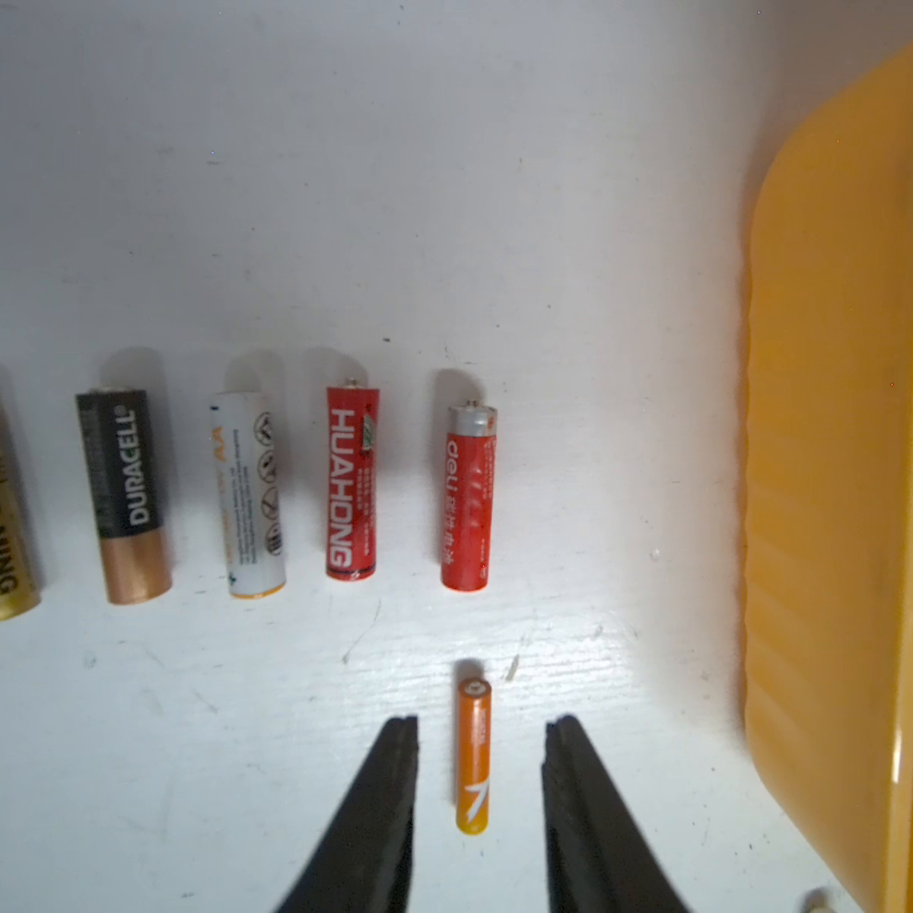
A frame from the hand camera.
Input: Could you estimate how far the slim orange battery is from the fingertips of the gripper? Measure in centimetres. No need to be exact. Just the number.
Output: 7
